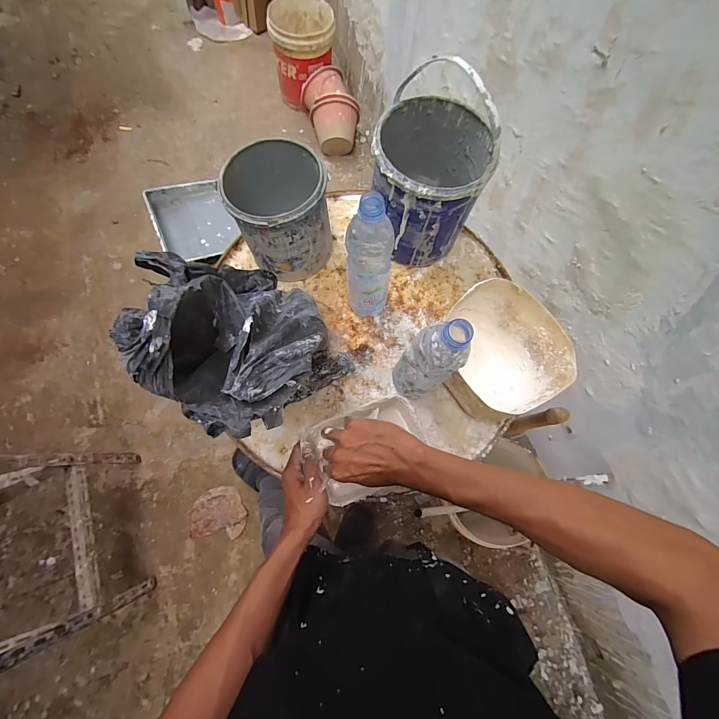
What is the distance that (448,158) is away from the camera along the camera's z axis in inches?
25.86

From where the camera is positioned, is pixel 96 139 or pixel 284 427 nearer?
pixel 284 427

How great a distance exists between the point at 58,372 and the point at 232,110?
170.1cm

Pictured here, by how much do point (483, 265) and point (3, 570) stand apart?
5.959 feet

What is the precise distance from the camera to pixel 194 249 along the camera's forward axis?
118.3 centimetres

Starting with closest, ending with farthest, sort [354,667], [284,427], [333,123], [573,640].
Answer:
[354,667], [284,427], [573,640], [333,123]

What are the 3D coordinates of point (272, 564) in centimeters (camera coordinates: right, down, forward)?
(-10.3, 24.2, 42.9)

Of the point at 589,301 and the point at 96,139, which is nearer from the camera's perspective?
the point at 589,301

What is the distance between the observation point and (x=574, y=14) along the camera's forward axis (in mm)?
733

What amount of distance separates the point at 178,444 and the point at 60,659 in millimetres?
732

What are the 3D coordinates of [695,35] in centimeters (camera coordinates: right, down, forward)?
(51.3, -49.4, 55.7)

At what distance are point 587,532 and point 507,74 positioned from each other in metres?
1.108

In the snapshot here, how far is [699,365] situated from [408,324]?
1.815 ft

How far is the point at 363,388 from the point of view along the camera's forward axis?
0.600m

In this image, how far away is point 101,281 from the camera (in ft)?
5.498

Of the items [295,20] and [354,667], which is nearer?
[354,667]

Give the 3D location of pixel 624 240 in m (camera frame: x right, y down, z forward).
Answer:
(0.545, -0.246, 0.751)

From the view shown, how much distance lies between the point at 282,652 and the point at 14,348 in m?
1.876

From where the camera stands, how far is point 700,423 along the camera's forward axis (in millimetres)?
704

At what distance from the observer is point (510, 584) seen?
1.395 metres

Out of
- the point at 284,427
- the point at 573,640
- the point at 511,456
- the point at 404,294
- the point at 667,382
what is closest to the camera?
the point at 284,427

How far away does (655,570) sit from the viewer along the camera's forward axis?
0.281 meters

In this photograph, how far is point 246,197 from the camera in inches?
23.18
